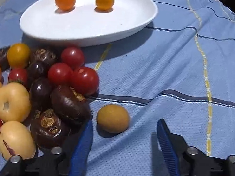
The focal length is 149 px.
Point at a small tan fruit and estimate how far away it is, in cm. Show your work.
Location: (113, 118)
Edge pixels: (96, 116), (129, 122)
Size in the image = √((129 − 96)² + (122 − 116)²) = 34 px
Physical size ≈ 2.8 cm
Distance = focal length × physical size ÷ size in the image = 149 × 2.8 ÷ 34 = 12.3 cm
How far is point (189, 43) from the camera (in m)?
0.225
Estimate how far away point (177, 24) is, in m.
0.270
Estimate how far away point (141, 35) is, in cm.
23.5
